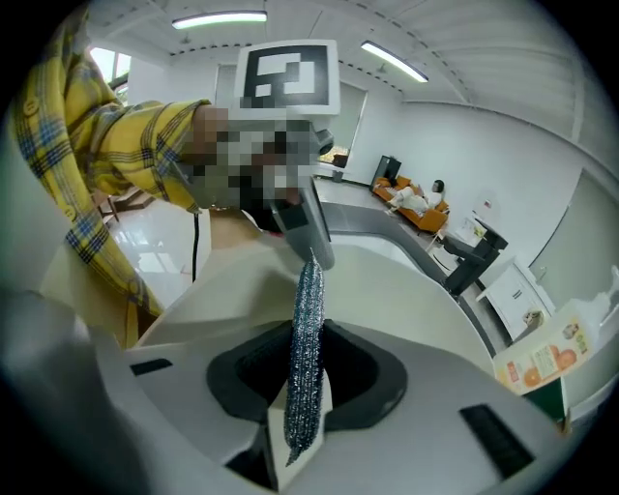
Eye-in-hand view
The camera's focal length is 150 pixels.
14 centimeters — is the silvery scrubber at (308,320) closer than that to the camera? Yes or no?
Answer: Yes.
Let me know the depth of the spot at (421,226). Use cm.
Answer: 214.9 centimeters.
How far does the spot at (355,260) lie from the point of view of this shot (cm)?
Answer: 16.8 centimeters.
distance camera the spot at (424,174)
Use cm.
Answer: 232.2 centimeters.
